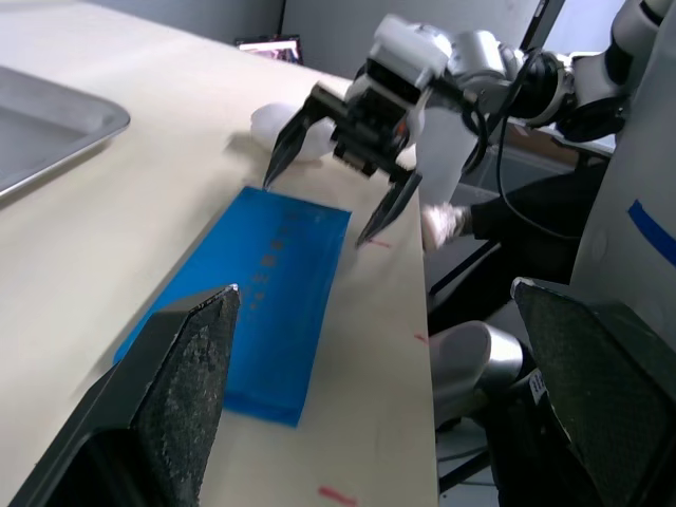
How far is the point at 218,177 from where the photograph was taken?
34.7 cm

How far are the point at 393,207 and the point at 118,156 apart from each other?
0.745 feet

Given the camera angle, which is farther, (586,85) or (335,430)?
(586,85)

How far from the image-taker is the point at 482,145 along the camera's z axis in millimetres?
343

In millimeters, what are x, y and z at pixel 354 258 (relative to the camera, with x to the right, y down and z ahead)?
(11, 4, 304)

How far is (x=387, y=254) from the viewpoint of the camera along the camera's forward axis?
1.044ft

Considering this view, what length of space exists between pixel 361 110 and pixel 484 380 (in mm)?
292

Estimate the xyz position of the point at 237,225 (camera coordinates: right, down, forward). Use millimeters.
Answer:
(-69, -19, 283)

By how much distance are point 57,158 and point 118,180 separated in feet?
0.13

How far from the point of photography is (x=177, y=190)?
0.32m

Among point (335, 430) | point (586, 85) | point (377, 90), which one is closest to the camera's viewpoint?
point (335, 430)

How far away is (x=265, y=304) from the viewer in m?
0.23

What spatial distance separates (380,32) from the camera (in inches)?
9.94

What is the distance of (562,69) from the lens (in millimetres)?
374

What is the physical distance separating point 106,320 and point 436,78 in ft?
0.79

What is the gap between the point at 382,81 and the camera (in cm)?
27.8

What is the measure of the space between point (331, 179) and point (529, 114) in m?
0.20

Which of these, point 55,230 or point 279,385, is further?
point 55,230

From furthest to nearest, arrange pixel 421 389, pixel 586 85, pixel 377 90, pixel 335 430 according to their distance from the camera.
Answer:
1. pixel 586 85
2. pixel 377 90
3. pixel 421 389
4. pixel 335 430

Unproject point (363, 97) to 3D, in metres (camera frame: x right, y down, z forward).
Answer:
(0.018, -0.109, 0.291)

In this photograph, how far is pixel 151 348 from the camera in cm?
6.6

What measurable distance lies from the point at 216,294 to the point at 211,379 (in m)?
0.02

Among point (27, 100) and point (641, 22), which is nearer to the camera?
point (641, 22)
